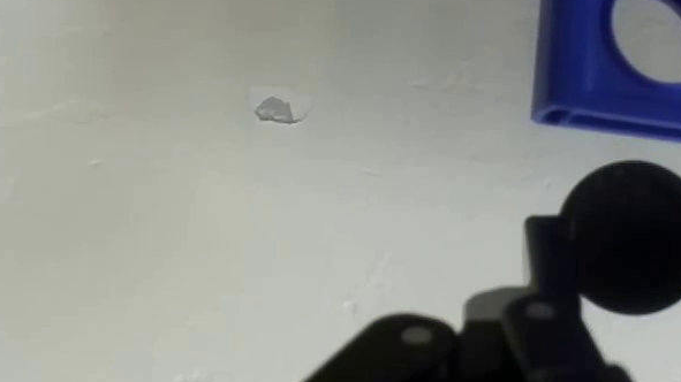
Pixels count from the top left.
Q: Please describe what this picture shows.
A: A view over a pale, slightly marked surface with a small chipped grey patch, a blue object with a round hole at the top right, and a round black shape next to dark gripper parts at the lower right.
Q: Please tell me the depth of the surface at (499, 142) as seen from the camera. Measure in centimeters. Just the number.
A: 29.2
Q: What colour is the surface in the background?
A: It is a pale off-white or light grey.
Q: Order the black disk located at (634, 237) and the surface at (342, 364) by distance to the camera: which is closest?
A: surface at (342, 364)
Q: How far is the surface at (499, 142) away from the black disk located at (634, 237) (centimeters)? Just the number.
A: 13.5
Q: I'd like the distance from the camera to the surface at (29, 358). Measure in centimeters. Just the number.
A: 27.3
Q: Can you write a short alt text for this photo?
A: A dark gripper, a round black object and part of a blue object over a scuffed pale surface.
